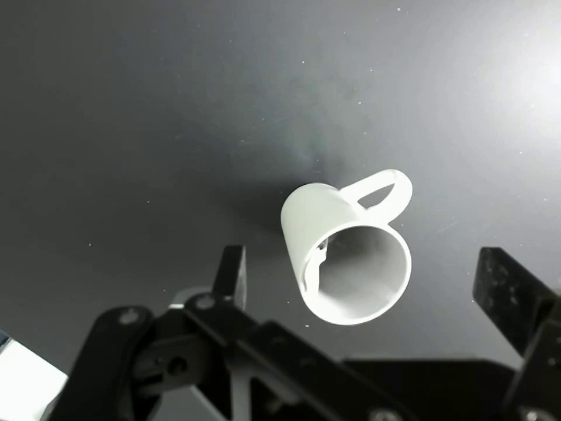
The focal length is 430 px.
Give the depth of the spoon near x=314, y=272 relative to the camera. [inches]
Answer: About 12.5 inches.
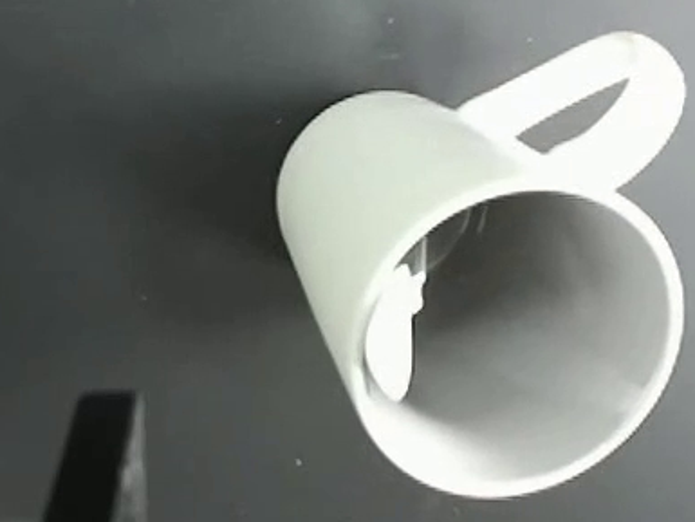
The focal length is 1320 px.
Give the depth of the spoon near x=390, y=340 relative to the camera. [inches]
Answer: About 12.8 inches.
